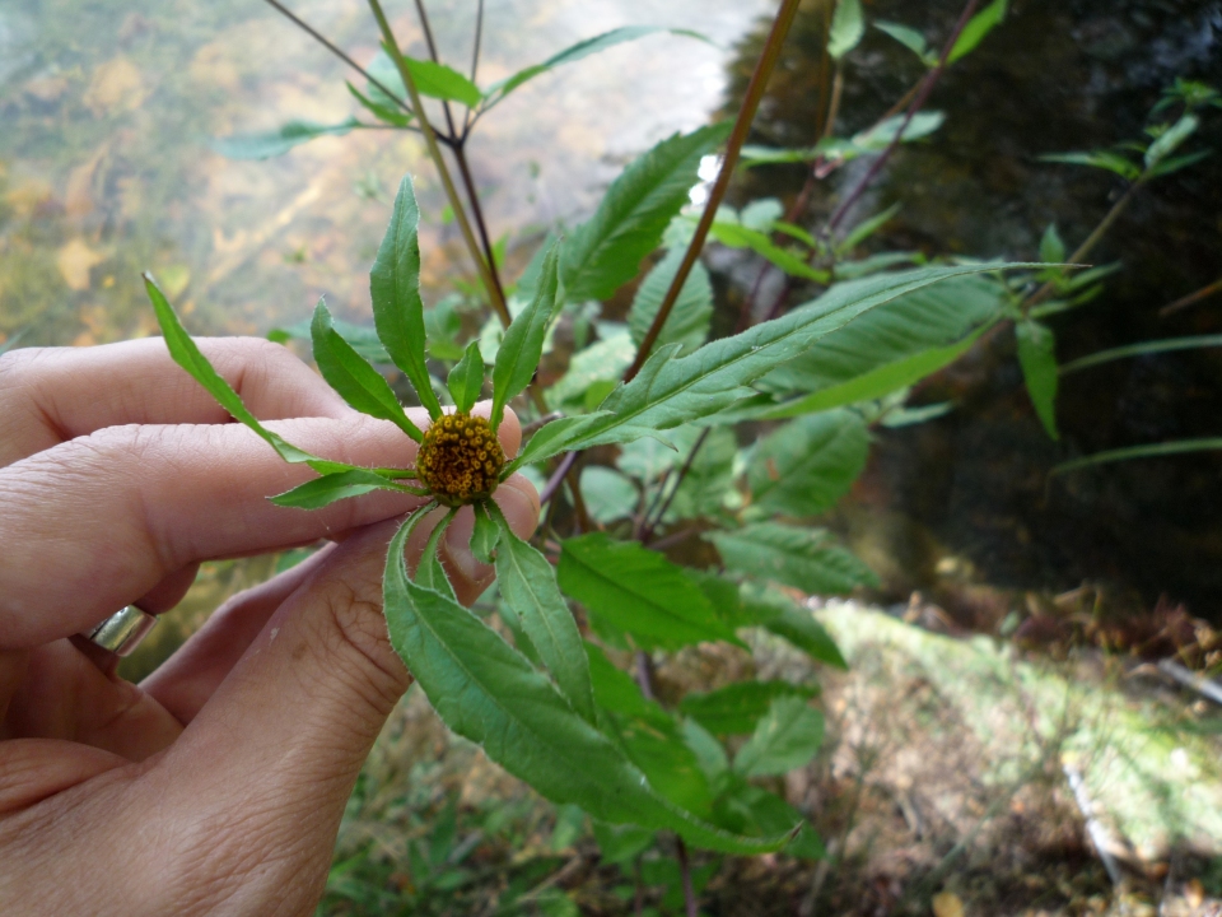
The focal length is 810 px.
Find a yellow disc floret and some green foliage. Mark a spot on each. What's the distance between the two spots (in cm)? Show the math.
Yellow disc floret: at (460, 459), depth ~ 10.6 cm
Green foliage: at (402, 296), depth ~ 9.8 cm
Difference in the image plane ~ 2.1 cm
Depth difference = 10.6 - 9.8 = 0.8 cm
Total distance = sqrt(difference in the image plane**2 + depth difference**2) = sqrt(2.1**2 + 0.8**2) = 2.2 cm
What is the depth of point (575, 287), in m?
0.139
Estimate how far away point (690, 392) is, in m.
0.090
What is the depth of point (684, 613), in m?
0.127
